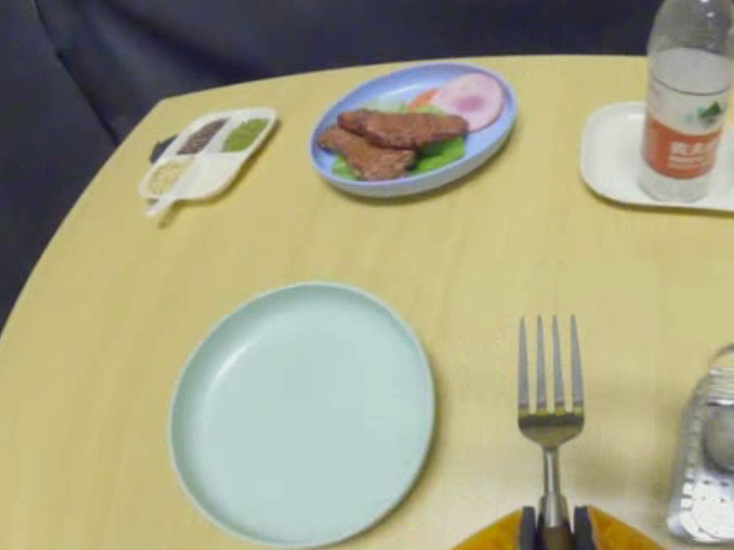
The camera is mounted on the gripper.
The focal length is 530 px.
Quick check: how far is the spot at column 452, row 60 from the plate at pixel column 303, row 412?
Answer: 501 millimeters.
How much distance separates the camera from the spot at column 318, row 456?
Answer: 342 millimeters.
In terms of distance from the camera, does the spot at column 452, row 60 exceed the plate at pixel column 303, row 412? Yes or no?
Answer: Yes.
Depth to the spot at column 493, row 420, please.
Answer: 322 millimeters.
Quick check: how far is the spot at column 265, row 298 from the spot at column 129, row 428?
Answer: 192 millimeters.
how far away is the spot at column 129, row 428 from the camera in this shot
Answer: 423 millimeters.
